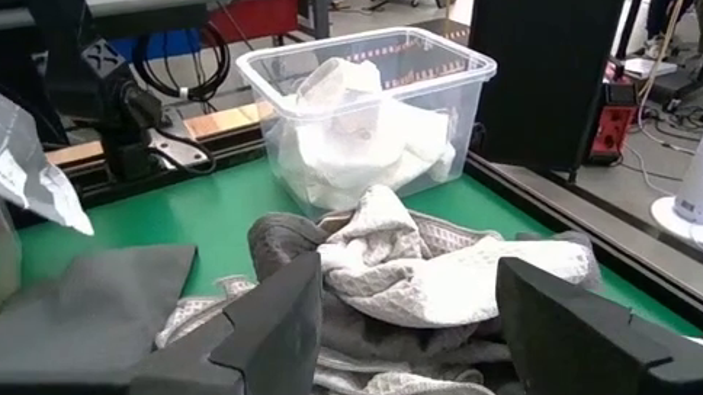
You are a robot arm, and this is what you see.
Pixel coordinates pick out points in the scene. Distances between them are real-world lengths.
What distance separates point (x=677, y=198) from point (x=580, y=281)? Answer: 190.7cm
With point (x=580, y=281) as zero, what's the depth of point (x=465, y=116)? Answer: 22.8cm
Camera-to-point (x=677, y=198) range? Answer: 183.3cm
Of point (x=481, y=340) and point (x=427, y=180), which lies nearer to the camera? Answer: Point (x=481, y=340)
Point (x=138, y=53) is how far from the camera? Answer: 127.8cm
